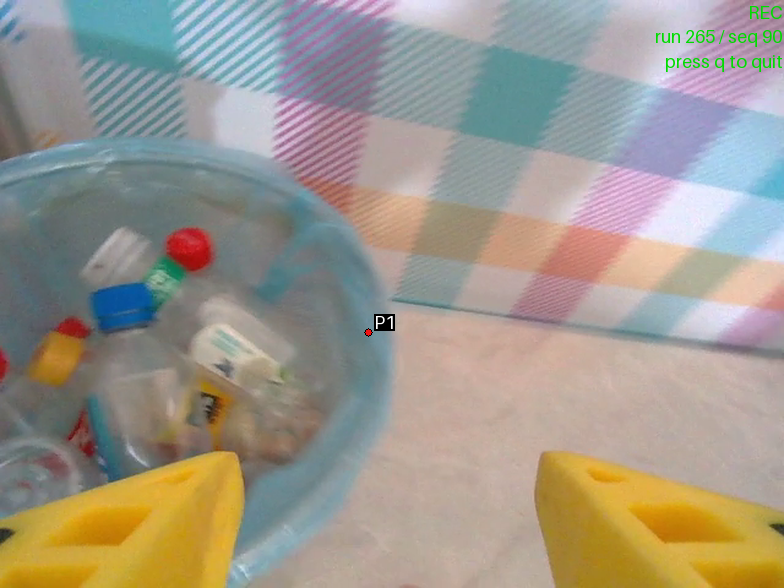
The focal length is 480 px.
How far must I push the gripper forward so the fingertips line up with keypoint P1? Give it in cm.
16.5
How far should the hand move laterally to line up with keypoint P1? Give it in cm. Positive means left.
1.0
